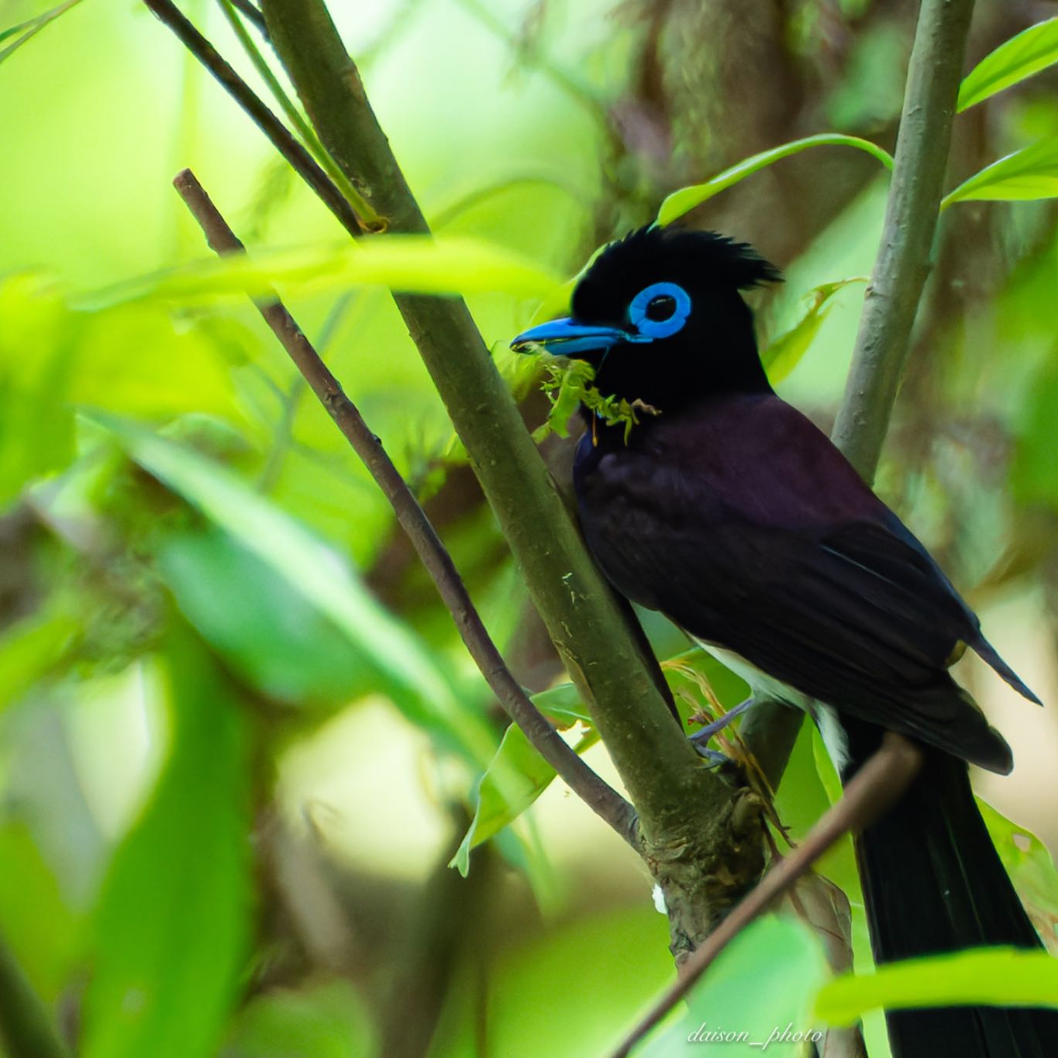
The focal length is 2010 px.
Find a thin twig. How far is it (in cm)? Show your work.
Position in the image: (419, 536)
Endpoints: (181, 175), (629, 841)
Span in pixels = √((629 − 181)² + (841 − 175)²) = 803 px
Actual span ≈ 13.7 cm
Depth = focal length × actual span ÷ span in pixels = 2010 × 13.7 ÷ 803 = 34.3 cm
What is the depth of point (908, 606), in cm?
41.7
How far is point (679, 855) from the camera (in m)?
0.358
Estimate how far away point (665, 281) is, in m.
0.476
